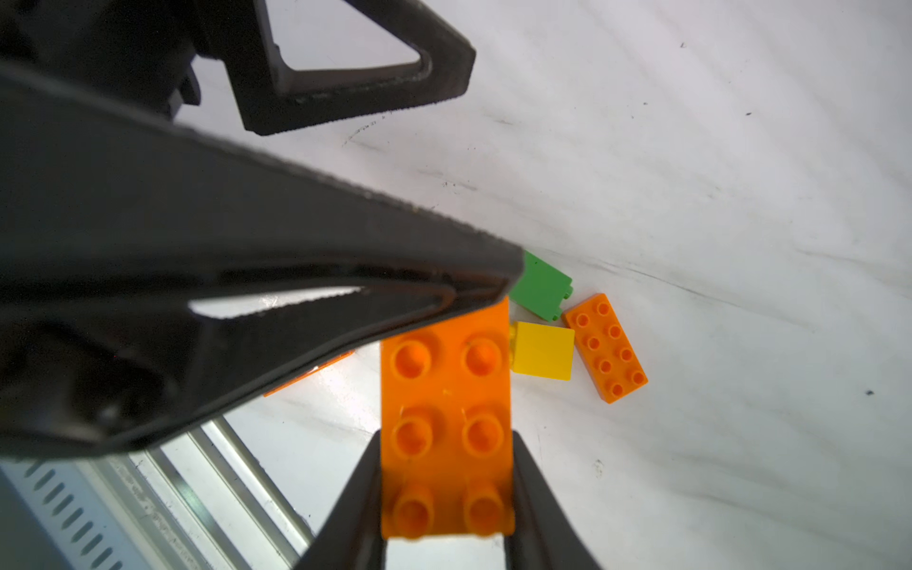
Q: How far is the green brick @ (541, 290) located from the yellow brick @ (542, 350)?
A: 37 millimeters
Q: In the actual world, the studded orange top brick @ (446, 394) is how far from the long orange brick @ (605, 347)?
A: 178 millimeters
Q: How wide is the long orange brick @ (605, 347) where the fingers would close on it?
A: 34 millimeters
